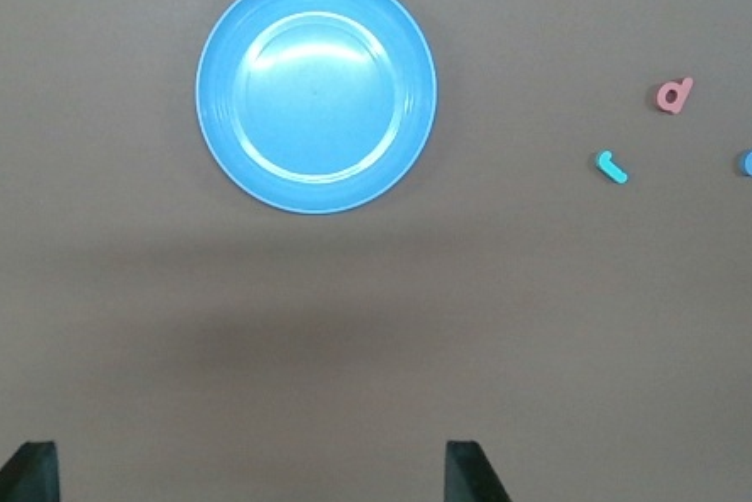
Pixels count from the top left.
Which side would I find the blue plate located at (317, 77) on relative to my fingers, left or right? The blue plate located at (317, 77)? right.
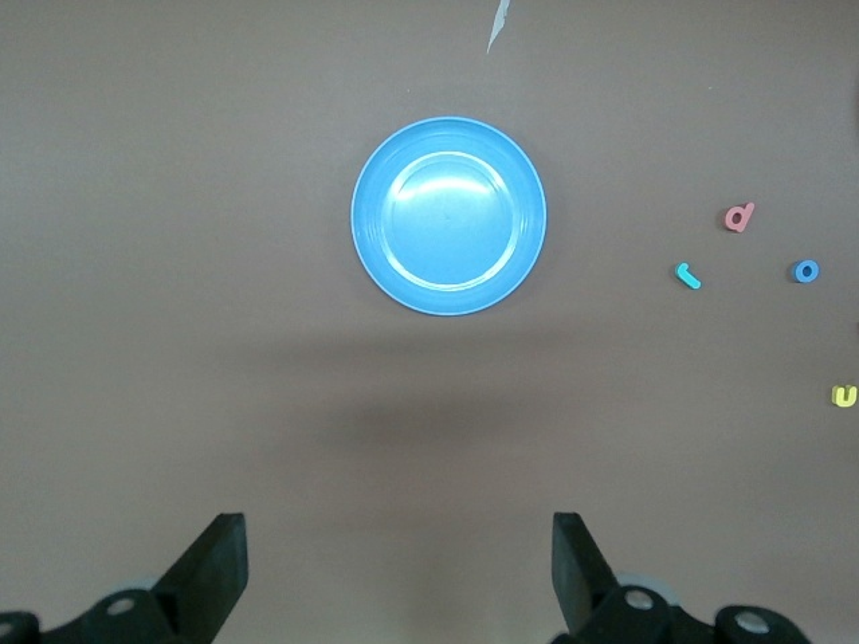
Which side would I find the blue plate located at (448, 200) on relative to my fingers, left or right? The blue plate located at (448, 200)? right.
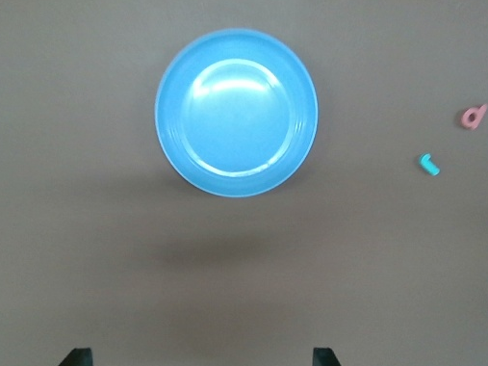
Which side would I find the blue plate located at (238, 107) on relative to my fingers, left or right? The blue plate located at (238, 107)? right.
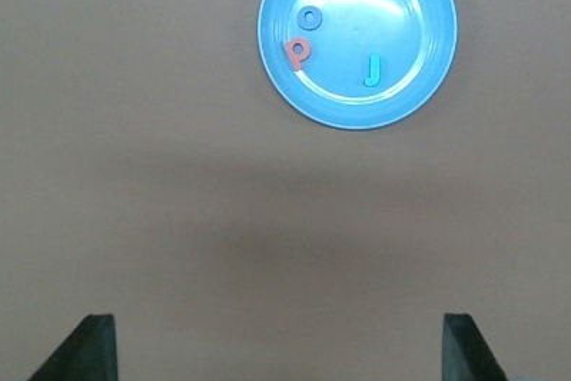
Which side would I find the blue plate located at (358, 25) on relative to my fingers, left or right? The blue plate located at (358, 25)? right.
